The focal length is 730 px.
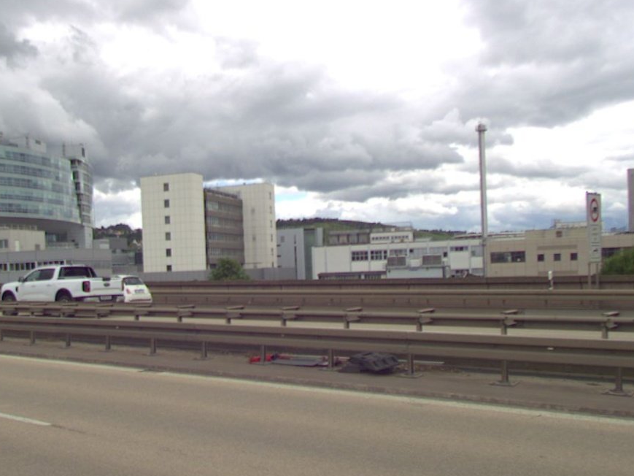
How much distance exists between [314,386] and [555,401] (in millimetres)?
3034

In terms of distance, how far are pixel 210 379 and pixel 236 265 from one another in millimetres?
69101

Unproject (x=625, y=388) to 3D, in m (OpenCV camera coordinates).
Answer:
(3.51, 1.69, 8.84)

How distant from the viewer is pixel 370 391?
942 centimetres

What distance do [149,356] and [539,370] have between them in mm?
6666

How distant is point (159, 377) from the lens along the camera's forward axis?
10897 millimetres

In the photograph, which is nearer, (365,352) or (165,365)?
(365,352)

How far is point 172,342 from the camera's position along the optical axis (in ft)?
45.5

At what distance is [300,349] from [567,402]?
16.1ft

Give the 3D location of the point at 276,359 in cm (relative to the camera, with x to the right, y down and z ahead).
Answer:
(-68, 196, 1201)

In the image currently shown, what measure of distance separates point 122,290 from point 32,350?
7.76 m

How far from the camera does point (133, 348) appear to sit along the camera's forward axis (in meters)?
14.2

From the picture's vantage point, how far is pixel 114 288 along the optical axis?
22.3 metres

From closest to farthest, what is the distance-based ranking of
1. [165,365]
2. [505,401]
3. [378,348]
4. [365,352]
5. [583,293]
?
[505,401], [378,348], [365,352], [165,365], [583,293]

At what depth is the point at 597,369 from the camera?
31.6ft

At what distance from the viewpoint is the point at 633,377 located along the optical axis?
9.42 m

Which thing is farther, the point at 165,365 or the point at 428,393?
the point at 165,365

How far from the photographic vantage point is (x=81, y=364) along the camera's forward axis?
12.5 meters

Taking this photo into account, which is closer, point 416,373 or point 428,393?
point 428,393

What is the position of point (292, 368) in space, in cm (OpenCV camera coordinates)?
(-40, 195, 1114)

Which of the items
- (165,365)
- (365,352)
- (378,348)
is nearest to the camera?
(378,348)

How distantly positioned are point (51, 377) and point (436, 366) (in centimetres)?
580

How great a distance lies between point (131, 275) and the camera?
24191mm
